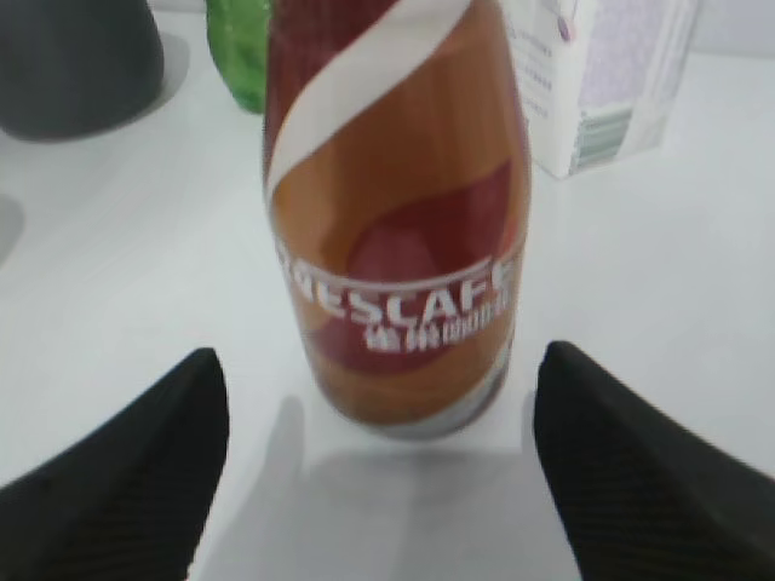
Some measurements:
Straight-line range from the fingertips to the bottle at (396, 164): 5.0 cm.
